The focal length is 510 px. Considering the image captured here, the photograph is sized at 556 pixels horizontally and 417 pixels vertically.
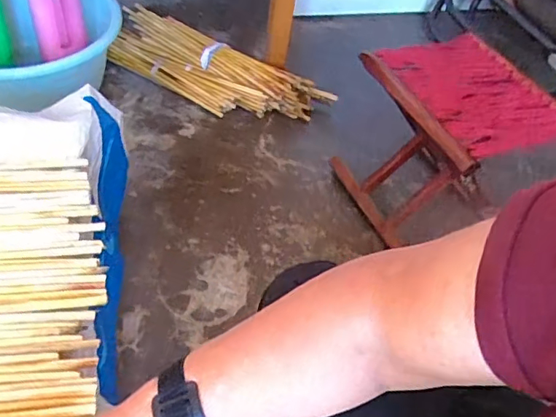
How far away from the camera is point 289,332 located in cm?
34.7

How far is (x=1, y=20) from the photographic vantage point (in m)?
1.078

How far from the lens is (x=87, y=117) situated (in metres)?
0.785

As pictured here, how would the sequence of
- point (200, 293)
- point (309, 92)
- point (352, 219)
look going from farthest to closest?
point (309, 92) → point (352, 219) → point (200, 293)

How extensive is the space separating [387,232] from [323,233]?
0.134 m

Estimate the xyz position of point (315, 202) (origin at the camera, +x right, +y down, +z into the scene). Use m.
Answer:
(0.077, -0.013, 1.101)

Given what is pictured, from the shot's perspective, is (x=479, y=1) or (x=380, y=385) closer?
(x=380, y=385)

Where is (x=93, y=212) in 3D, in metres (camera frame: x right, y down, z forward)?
(-0.238, 0.005, 0.643)

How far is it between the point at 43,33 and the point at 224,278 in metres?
0.710

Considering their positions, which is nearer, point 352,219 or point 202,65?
point 352,219

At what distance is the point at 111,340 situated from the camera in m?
0.667

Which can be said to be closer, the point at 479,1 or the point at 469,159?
the point at 469,159

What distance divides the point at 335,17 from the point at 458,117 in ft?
3.045

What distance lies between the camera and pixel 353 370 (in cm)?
34.9

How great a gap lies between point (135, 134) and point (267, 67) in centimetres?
37.3

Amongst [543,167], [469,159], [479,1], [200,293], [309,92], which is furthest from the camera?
[479,1]

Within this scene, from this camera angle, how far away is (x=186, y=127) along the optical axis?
1.247 m

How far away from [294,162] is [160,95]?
39.8cm

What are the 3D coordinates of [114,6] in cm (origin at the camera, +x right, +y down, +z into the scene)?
(-39.7, -49.1, 120.9)

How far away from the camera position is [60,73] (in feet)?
3.459

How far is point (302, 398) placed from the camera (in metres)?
0.350

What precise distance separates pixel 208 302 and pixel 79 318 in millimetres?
406

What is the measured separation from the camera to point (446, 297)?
0.283 m
